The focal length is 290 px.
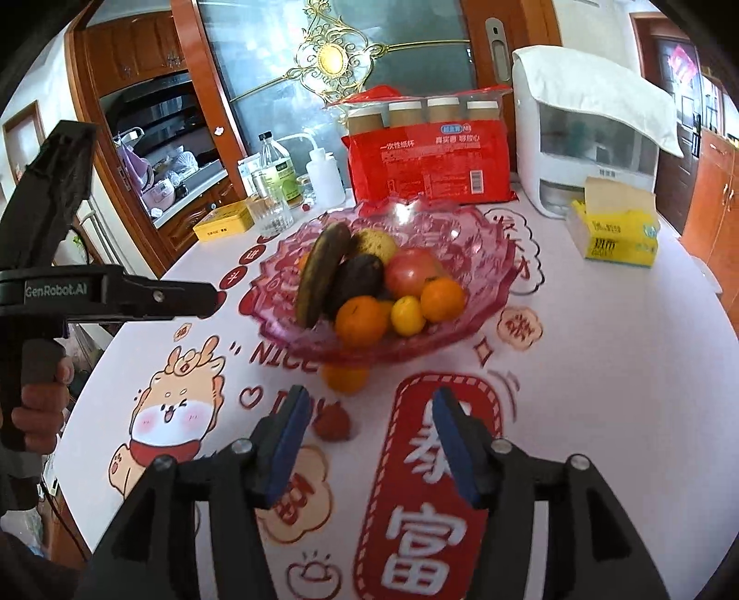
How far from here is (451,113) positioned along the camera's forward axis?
0.354m

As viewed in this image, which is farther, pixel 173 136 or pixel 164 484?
pixel 173 136

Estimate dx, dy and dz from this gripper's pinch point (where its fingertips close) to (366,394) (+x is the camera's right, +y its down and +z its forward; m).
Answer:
(-0.004, 0.033, 0.120)

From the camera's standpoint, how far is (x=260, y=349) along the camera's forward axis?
31.7 centimetres

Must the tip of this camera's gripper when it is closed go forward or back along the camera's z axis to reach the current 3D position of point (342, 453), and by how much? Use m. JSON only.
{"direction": "forward", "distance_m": 0.085}

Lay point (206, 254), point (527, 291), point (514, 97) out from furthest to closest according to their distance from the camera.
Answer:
point (206, 254) → point (514, 97) → point (527, 291)

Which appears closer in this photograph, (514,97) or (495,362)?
(495,362)

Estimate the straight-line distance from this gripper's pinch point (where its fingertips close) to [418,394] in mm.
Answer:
120

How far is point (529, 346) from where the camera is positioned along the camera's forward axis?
9.56 inches

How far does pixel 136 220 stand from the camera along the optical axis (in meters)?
0.908

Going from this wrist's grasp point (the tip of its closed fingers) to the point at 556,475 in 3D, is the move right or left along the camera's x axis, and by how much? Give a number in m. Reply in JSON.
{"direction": "right", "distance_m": 0.055}

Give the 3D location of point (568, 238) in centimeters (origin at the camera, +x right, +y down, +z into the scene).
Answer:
(30.2, -12.2, 34.2)

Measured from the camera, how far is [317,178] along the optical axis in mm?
522

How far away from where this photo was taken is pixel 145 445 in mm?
243

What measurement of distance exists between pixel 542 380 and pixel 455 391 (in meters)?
0.083

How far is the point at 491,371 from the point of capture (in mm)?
236

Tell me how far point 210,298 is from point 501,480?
0.152 meters

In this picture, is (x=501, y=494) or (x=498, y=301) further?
(x=498, y=301)

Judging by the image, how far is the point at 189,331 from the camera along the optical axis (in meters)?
0.378

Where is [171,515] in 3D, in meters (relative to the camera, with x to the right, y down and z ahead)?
(-0.051, 0.051, 0.045)

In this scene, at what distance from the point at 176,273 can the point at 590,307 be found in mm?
780

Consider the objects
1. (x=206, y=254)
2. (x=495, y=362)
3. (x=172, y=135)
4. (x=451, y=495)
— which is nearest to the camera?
(x=451, y=495)

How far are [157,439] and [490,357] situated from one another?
15.32 inches

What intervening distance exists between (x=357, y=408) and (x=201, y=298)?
0.163m

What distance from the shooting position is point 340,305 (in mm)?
267

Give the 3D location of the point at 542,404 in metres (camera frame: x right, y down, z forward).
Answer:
(0.146, 0.074, 0.201)

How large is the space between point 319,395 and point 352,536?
13.5 cm
